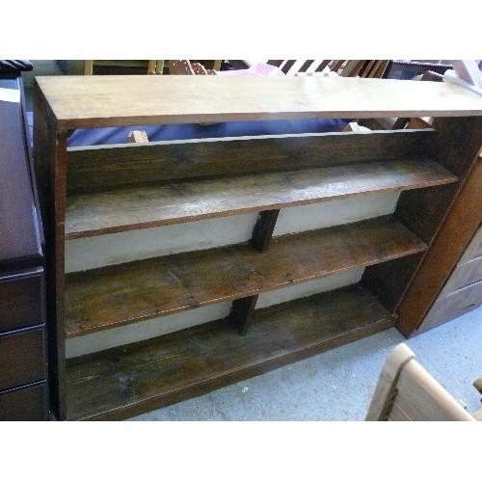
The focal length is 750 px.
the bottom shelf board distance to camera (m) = 3.09
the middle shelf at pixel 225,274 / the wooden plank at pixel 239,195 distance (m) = 0.38
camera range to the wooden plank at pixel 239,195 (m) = 2.54
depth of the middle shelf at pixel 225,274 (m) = 2.79
